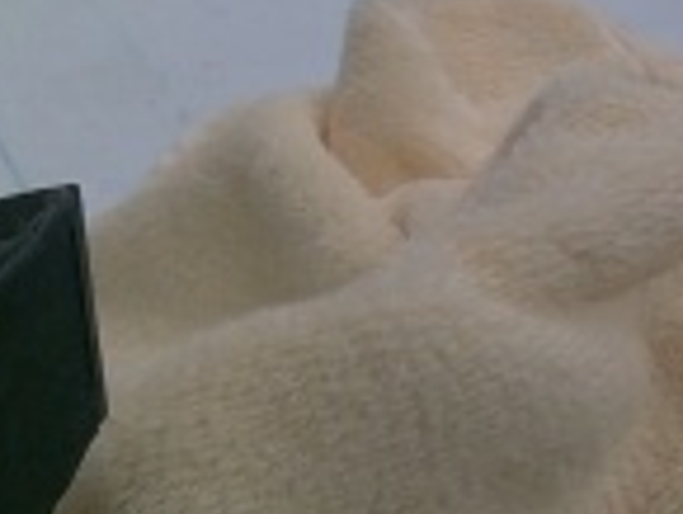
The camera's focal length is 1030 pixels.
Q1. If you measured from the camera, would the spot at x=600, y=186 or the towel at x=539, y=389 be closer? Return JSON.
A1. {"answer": "towel at x=539, y=389"}

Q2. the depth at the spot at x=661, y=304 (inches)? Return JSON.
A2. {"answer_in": 6.1}

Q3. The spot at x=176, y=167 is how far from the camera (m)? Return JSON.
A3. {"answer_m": 0.258}

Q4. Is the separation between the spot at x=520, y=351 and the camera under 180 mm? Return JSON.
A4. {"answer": true}

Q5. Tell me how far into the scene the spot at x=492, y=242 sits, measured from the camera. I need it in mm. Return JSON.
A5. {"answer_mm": 145}

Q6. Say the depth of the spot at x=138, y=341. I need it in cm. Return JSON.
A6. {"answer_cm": 24.9}

